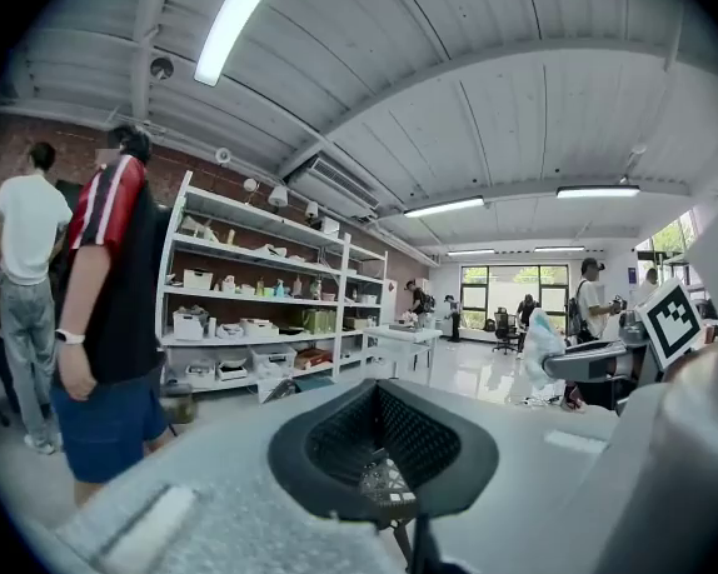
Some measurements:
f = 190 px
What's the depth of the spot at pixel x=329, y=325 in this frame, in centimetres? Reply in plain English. In camera coordinates, the spot at pixel x=329, y=325 has a depth of 240.6 centimetres.
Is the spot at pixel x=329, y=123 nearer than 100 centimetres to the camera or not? no
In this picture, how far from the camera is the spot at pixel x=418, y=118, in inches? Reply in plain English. The spot at pixel x=418, y=118 lies at roughly 56.1 inches from the camera.
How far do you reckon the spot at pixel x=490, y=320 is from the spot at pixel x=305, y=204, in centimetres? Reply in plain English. The distance from the spot at pixel x=490, y=320 to the spot at pixel x=305, y=204 is 577.1 centimetres.
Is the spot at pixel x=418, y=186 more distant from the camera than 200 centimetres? yes
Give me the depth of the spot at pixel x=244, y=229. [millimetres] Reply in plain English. The spot at pixel x=244, y=229 is at a depth of 2093 millimetres.
